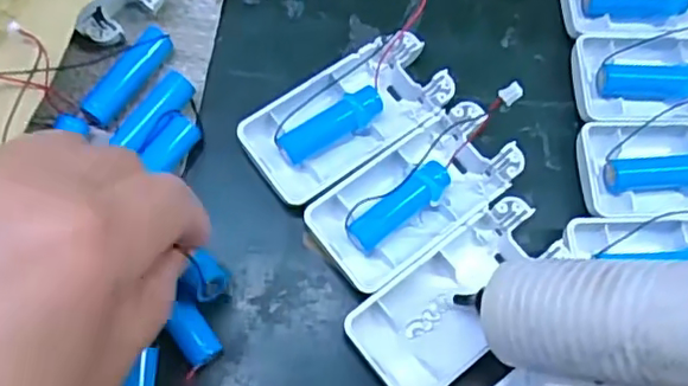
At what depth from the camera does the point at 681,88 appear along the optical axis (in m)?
0.316

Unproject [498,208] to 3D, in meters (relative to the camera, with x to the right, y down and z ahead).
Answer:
(0.065, 0.007, 0.291)

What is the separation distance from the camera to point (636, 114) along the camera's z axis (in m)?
0.307

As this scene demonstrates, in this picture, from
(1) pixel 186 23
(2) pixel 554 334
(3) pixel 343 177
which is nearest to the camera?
(2) pixel 554 334

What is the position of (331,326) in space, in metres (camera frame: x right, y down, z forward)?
(-0.005, 0.055, 0.284)

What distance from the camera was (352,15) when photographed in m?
0.331

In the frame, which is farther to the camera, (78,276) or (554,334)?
(554,334)

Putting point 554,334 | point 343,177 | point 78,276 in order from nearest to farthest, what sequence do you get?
point 78,276
point 554,334
point 343,177

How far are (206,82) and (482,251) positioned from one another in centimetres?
14.4

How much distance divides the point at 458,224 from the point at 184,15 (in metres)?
0.159

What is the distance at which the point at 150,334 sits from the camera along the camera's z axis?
220mm

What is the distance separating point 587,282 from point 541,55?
14.9cm

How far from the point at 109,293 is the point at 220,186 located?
0.406 ft

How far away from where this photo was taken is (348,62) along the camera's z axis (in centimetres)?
30.7

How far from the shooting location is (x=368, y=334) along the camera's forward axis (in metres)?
0.276

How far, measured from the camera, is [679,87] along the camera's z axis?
31.6 cm

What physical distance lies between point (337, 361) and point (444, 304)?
0.164ft

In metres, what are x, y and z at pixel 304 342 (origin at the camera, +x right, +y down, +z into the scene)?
(-0.016, 0.061, 0.280)

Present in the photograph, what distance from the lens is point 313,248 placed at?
29.2 cm

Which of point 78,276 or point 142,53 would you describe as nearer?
point 78,276

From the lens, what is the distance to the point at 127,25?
1.054 ft

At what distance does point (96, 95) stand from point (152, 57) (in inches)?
1.18

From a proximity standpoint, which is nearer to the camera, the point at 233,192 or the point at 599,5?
the point at 233,192
